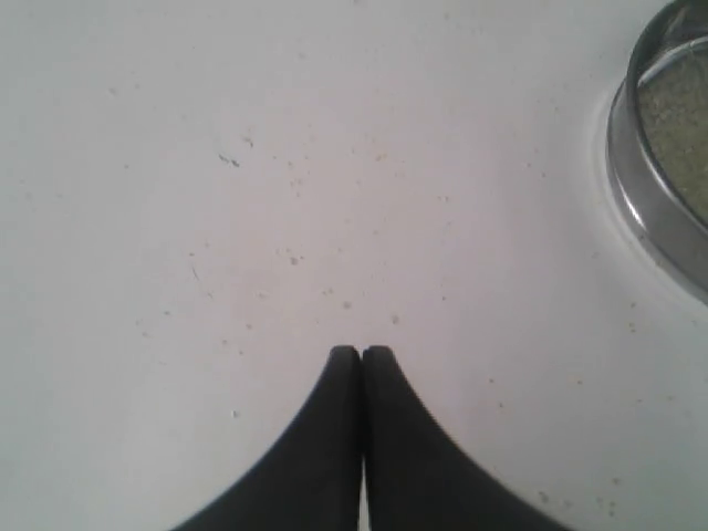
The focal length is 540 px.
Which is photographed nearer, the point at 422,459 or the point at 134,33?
the point at 422,459

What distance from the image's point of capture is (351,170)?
1.016 feet

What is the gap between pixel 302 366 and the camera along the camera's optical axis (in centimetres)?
25.9

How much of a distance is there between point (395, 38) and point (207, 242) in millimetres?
181

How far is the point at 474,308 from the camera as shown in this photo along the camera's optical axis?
0.887 feet

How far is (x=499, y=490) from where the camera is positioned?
0.222 ft

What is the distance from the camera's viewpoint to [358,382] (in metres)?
0.098

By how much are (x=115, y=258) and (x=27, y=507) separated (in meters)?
0.118

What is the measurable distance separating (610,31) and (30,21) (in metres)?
0.382

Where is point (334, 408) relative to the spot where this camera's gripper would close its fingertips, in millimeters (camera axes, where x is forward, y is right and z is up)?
(-31, -4, 5)

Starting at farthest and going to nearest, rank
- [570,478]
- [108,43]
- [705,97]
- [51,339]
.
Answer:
[108,43]
[705,97]
[51,339]
[570,478]

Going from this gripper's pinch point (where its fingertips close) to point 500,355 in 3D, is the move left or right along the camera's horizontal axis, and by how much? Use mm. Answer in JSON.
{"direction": "right", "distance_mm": 69}

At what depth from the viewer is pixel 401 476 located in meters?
0.070

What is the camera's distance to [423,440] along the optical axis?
0.079 m

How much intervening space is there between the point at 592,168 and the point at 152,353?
0.830 ft

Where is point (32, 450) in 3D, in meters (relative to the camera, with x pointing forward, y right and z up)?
(0.243, -0.141, -0.093)

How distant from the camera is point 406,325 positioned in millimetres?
267

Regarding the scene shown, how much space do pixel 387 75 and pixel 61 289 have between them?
22.1 centimetres

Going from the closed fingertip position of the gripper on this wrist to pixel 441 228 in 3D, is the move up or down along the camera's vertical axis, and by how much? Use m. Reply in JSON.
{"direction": "up", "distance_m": 0.039}

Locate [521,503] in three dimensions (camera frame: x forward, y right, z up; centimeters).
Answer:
(6.4, 2.0, -3.1)

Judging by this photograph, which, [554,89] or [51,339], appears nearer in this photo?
[51,339]

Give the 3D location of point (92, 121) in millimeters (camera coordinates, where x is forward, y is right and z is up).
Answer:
(329, -155, 72)

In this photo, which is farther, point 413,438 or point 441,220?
point 441,220

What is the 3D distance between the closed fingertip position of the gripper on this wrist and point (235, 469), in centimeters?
14.6

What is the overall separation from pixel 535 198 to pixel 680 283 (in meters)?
0.081

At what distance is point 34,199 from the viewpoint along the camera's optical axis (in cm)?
30.4

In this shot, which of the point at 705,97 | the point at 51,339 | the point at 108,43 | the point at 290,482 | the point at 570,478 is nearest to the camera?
the point at 290,482
